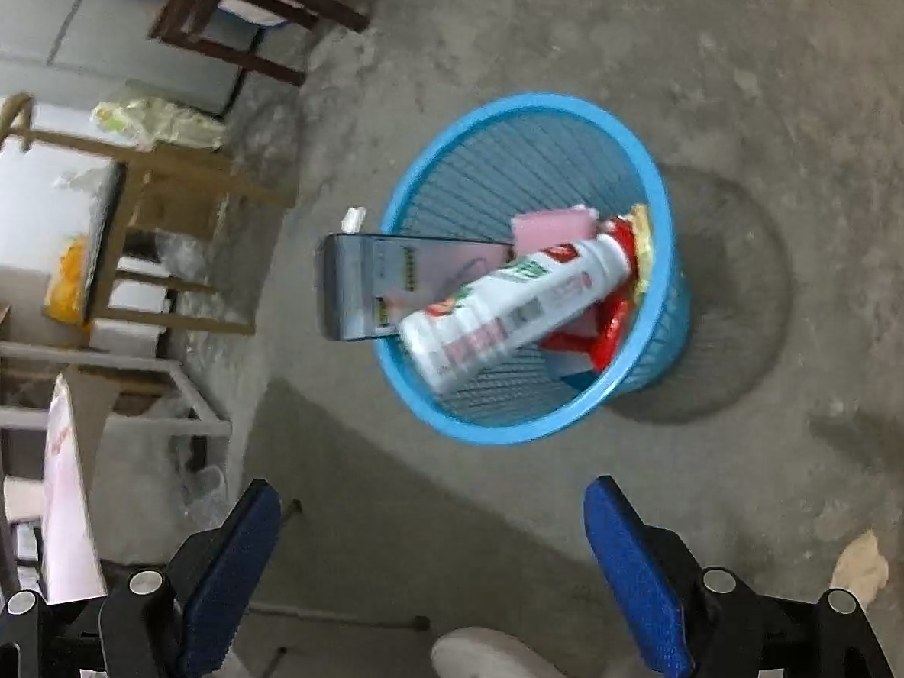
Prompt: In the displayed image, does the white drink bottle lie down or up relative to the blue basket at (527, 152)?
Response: down

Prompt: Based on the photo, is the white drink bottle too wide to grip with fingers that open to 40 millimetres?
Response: yes

